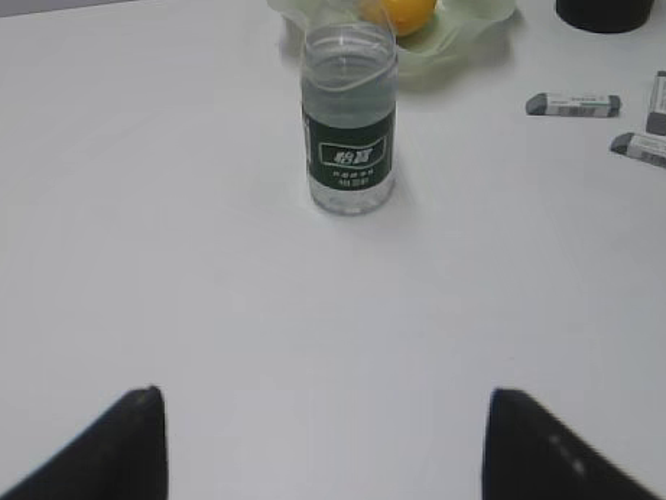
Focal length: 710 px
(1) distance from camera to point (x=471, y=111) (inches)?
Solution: 21.6 inches.
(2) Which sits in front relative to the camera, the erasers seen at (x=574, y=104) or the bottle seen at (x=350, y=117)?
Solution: The bottle.
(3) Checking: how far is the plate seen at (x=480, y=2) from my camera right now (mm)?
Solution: 612 millimeters.
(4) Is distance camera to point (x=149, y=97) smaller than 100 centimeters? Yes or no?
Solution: Yes.
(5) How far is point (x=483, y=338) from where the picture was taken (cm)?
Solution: 41.2 centimeters.
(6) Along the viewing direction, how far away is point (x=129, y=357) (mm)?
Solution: 412 millimeters.
